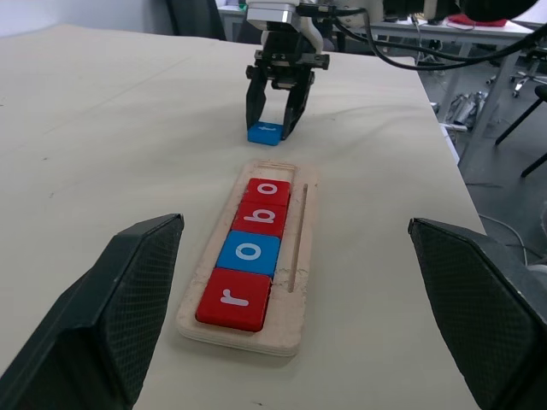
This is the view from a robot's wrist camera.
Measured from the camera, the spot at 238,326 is 0.163 metres away.
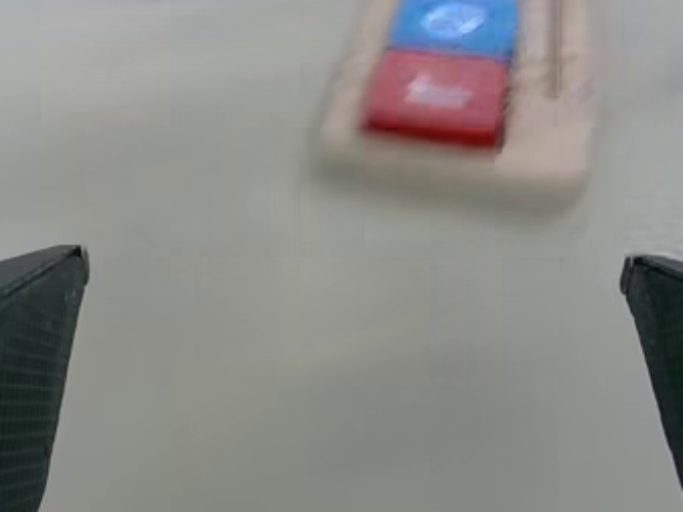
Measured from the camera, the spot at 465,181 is 0.205 metres away.
